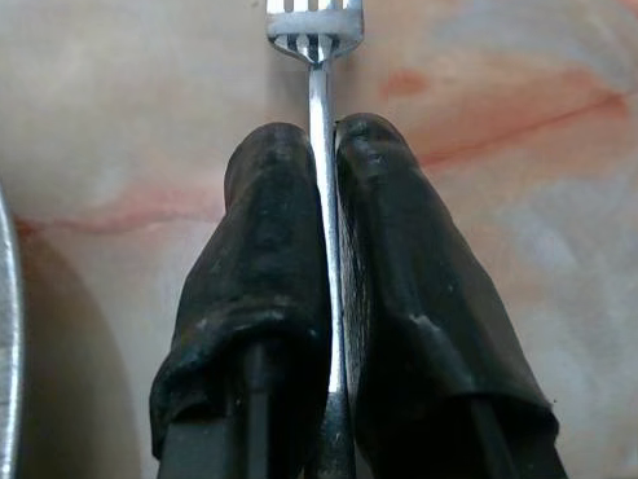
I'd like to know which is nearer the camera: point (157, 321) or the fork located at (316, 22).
point (157, 321)
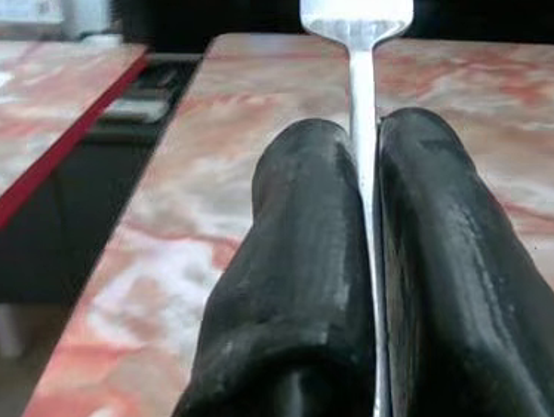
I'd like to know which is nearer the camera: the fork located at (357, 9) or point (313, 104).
fork located at (357, 9)
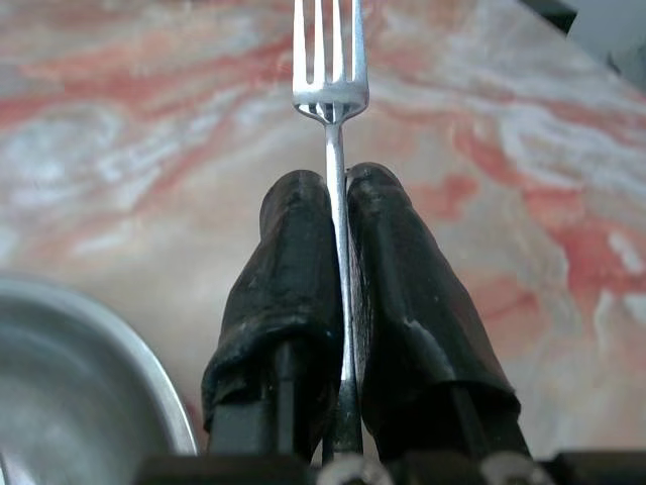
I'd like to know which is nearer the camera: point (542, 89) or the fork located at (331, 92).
fork located at (331, 92)
